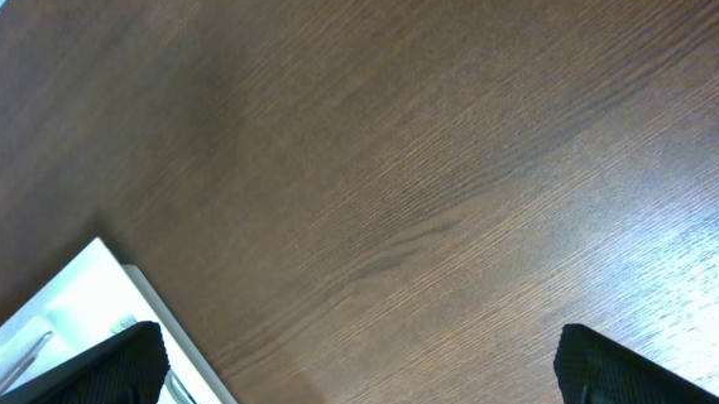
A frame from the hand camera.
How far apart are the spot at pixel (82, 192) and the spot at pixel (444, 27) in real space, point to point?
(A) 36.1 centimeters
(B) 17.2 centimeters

(A)

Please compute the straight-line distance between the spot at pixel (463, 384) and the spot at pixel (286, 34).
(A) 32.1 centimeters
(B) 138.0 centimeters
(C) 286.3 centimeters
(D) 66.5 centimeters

(A)

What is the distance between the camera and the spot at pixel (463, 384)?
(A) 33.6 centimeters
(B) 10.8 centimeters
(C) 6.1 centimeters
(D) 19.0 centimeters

(A)

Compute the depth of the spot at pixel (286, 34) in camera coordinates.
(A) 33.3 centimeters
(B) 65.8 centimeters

(A)

